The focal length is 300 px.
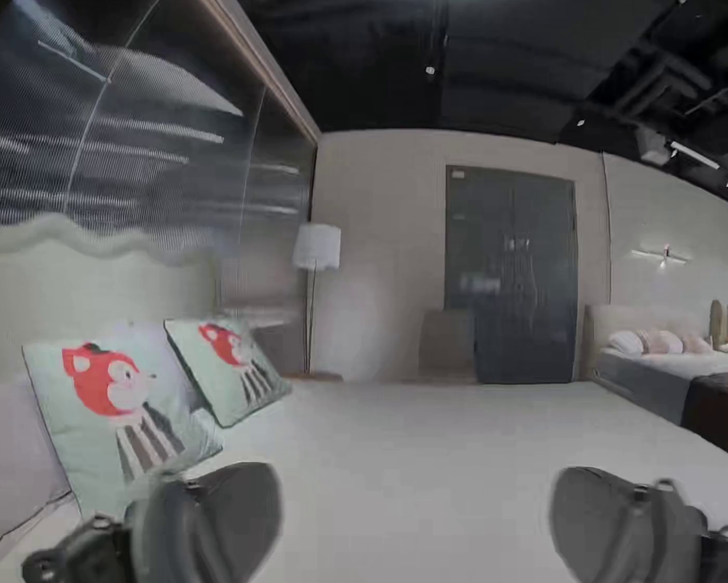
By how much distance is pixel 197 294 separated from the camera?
135.0cm

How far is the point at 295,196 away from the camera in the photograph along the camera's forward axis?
2741 millimetres

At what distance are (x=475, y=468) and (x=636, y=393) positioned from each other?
2.156m

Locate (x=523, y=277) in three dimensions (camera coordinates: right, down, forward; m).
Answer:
(1.575, -0.175, 2.685)

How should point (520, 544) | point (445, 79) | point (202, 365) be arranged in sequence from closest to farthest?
1. point (520, 544)
2. point (202, 365)
3. point (445, 79)

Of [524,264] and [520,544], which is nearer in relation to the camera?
[520,544]

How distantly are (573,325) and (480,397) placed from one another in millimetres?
2272

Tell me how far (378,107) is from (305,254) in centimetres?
205.9

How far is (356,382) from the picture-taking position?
4.364 feet

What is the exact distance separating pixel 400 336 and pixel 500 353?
1026 mm

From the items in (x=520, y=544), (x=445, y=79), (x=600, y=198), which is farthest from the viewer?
(x=600, y=198)

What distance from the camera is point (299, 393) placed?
3.853 feet

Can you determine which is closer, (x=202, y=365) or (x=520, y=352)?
(x=202, y=365)

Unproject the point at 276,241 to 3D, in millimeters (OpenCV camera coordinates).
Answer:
(-722, -419, 2405)

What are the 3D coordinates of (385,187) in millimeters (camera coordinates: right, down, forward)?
(190, -1073, 2972)

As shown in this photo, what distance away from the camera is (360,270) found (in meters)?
2.960

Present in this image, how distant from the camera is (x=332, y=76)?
3.176 meters

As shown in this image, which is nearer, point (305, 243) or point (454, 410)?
point (454, 410)

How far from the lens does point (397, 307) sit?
9.442ft

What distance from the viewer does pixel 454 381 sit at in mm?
1695

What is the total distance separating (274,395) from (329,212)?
234.0cm

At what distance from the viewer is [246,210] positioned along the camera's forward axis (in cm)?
193.8

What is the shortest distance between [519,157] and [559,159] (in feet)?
1.628
